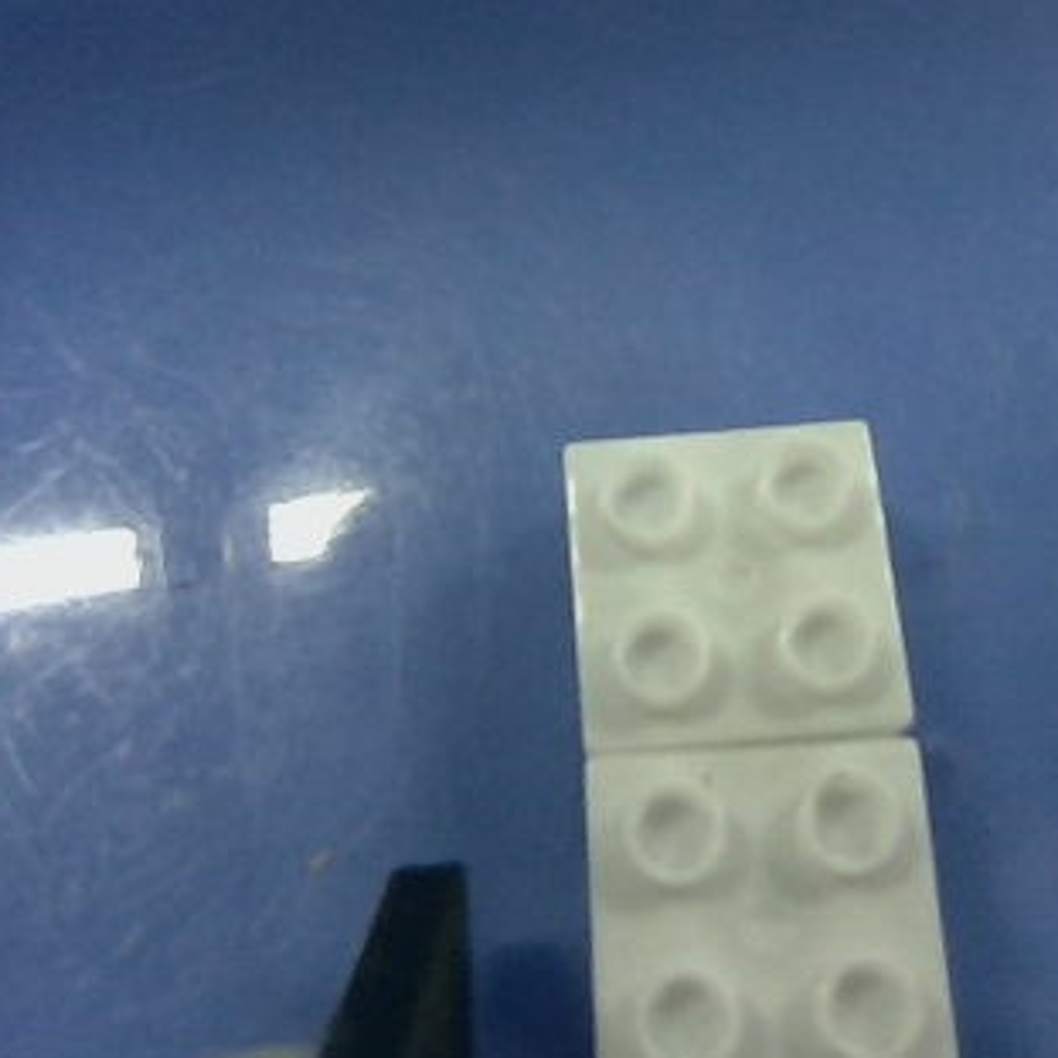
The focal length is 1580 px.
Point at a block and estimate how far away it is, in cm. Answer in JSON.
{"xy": [773, 981], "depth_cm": 14.2}
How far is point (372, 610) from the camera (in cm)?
17.5
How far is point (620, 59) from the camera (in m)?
0.208
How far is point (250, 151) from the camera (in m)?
0.200
